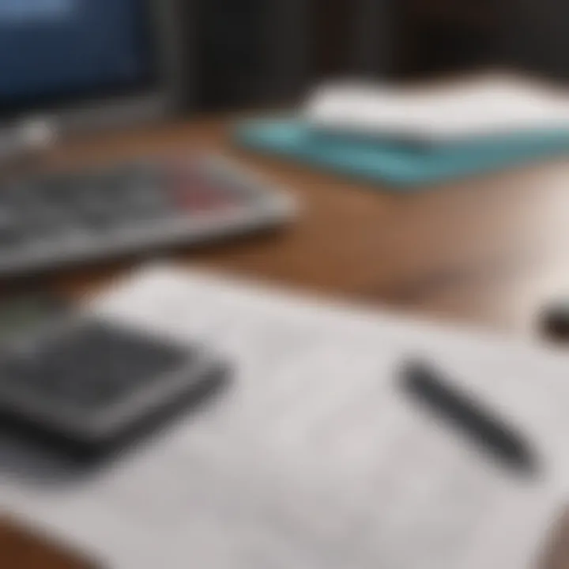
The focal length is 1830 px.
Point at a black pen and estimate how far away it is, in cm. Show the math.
Location: (468, 416)
Opposite edges: (403, 368), (536, 466)
Size in the image = sqrt((536 - 403)**2 + (466 - 368)**2) = 165 px
Physical size ~ 10.0 cm
Depth = focal length * physical size / size in the image = 1830 * 10.0 / 165 = 110.9 cm
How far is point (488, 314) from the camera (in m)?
1.292
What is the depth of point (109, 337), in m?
1.180
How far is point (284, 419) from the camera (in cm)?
111.4
